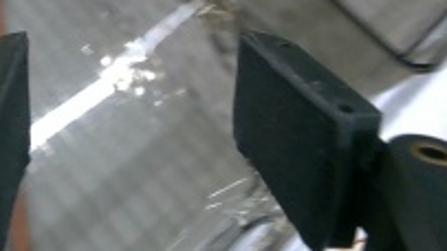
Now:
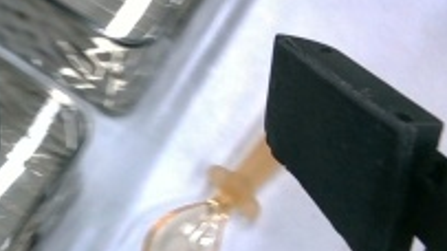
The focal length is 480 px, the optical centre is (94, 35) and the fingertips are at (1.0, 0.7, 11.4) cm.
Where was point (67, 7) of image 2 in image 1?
[340, 3]
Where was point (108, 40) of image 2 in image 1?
[388, 52]
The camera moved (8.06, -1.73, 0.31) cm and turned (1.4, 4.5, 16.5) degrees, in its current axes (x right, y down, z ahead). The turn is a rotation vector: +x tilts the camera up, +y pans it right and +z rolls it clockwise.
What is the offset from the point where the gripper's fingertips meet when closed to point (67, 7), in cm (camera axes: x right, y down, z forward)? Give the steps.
In image 1: (340, 3)
Lens distortion: small
Corrected for the turn = (340, 3) rotated by (-1.4, -4.5, -16.5) degrees = (277, -45)
Disparity in x = 277 - 67 = 210 px
Pixels from centre = 277 - 94 = 183 px
Depth = (focal length · move right - pixels from centre · move ahead) / disparity = (480 · 8.06 - 183 · 0.31) / 210 = (3868.8 - 56.73) / 210 = 3812.07 / 210 = 18.2 cm
Right of the camera = (x - centre x) · depth / focal length = (67 - 94) · 18.2 / 480 = -1.0 cm
Down from the camera = (y - centre y) · depth / focal length = (7 - 35) · 18.2 / 480 = -1.1 cm
From the fingertips = (right, down, depth) - fingertips = (-1.0, -1.1, 18.2) - (1.0, 0.7, 11.4) = (-2.0, -1.8, 6.8) cm
Between the fingers? no
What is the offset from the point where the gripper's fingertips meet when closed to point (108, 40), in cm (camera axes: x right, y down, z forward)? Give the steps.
In image 1: (388, 52)
Lens distortion: small
Corrected for the turn = (388, 52) rotated by (-1.4, -4.5, -16.5) degrees = (333, -13)
Disparity in x = 333 - 108 = 225 px
Pixels from centre = 333 - 94 = 239 px
Depth = (focal length · move right - pixels from centre · move ahead) / disparity = (480 · 8.06 - 239 · 0.31) / 225 = (3868.8 - 74.09) / 225 = 3794.71 / 225 = 16.9 cm
Right of the camera = (x - centre x) · depth / focal length = (108 - 94) · 16.9 / 480 = 0.5 cm
Down from the camera = (y - centre y) · depth / focal length = (40 - 35) · 16.9 / 480 = 0.2 cm
From the fingertips = (right, down, depth) - fingertips = (0.5, 0.2, 16.9) - (1.0, 0.7, 11.4) = (-0.5, -0.5, 5.5) cm
Between the fingers? no
